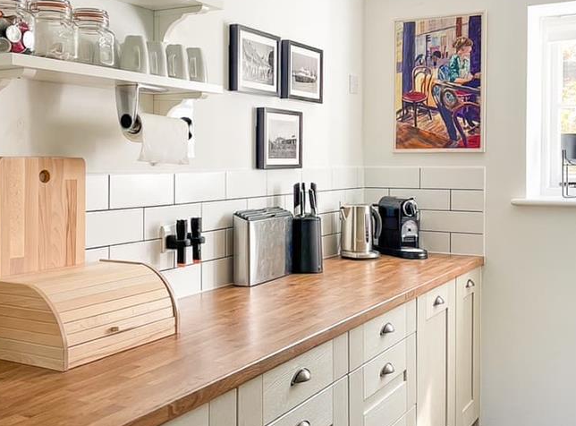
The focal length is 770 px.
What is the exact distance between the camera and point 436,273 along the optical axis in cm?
299

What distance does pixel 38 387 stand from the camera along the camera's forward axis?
1481 millimetres

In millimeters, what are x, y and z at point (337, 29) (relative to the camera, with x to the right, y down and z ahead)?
(223, -830, 3512)

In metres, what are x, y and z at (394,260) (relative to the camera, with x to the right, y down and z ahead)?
(0.46, 0.21, 3.31)

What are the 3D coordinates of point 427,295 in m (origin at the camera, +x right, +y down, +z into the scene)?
(0.51, 0.30, 2.80)

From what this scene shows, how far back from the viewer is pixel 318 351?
2.00 meters

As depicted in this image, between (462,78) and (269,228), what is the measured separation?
1.31m

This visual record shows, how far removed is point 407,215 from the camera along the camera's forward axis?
11.3ft

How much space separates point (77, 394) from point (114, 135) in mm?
936

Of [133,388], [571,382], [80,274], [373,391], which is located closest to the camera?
[133,388]

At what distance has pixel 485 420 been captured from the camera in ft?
11.5

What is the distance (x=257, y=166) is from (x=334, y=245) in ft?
2.44

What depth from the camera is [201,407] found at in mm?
1500

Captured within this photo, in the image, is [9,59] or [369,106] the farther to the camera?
[369,106]

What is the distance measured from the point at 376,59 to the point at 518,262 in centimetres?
117

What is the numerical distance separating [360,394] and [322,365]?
0.92 ft

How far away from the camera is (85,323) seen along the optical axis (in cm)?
166

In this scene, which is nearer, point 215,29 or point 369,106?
point 215,29

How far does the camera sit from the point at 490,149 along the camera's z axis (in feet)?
11.4

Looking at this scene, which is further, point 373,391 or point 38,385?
point 373,391

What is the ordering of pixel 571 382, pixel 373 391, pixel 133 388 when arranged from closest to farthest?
pixel 133 388 < pixel 373 391 < pixel 571 382

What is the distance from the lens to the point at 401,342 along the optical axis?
8.38 ft

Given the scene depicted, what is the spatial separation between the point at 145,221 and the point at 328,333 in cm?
67
